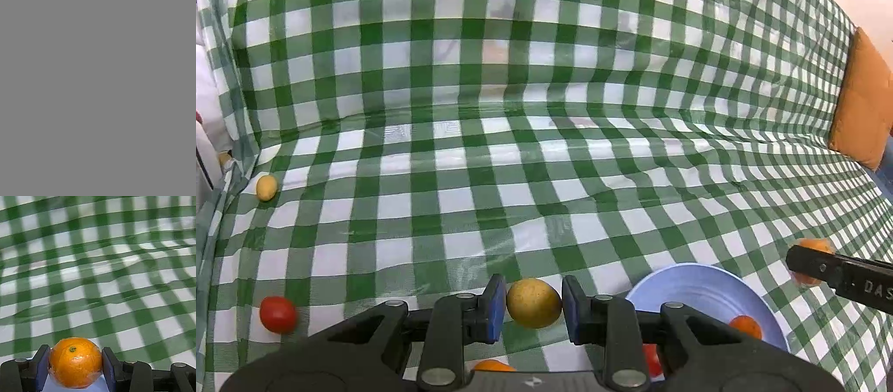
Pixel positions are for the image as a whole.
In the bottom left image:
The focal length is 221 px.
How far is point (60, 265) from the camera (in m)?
0.44
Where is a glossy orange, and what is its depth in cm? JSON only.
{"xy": [74, 363], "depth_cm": 12.2}
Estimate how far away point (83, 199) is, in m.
0.43
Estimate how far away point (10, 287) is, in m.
0.41
